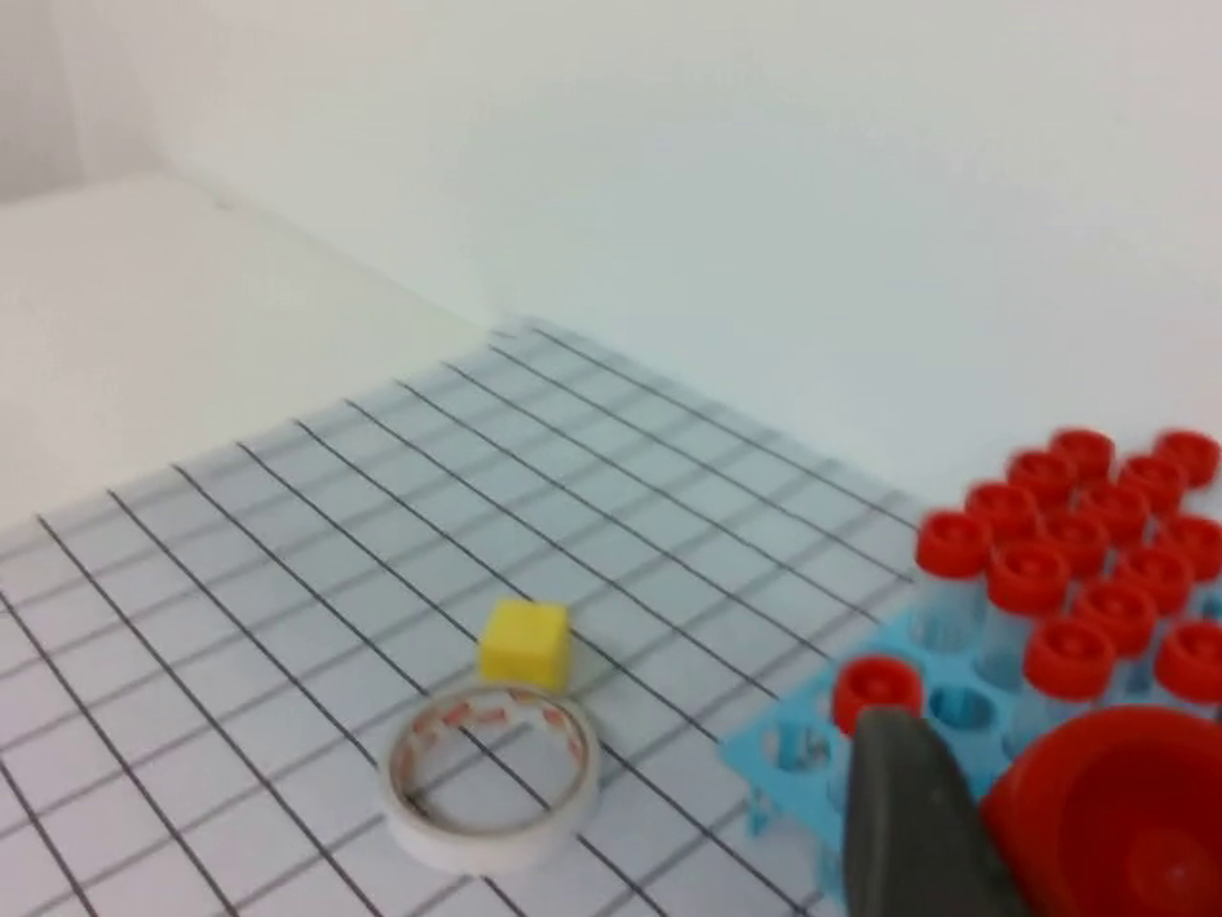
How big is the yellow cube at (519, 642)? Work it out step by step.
Actual size ≈ 4.2 cm
Opposite edges: (482, 636), (569, 650)
Size in pixels = sqrt((569 - 482)^2 + (650 - 636)^2) = 88 px
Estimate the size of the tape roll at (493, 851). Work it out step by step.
Actual size ≈ 8.7 cm
Opposite edges: (380, 778), (598, 778)
Size in pixels = 598 - 380 = 218 px
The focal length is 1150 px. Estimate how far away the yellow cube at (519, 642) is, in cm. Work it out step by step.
Depth = focal length * actual size / size in pixels = 1150 * 4.2 / 88 = 54.9 cm
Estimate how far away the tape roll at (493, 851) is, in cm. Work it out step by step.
Depth = focal length * actual size / size in pixels = 1150 * 8.7 / 218 = 45.9 cm
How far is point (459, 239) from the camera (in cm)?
85.1
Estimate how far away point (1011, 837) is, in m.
0.098
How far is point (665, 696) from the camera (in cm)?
52.7
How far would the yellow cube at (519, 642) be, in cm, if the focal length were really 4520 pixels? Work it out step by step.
Depth = focal length * actual size / size in pixels = 4520 * 4.2 / 88 = 215.7 cm
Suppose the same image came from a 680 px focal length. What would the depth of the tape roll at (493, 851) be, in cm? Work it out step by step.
Depth = focal length * actual size / size in pixels = 680 * 8.7 / 218 = 27.1 cm
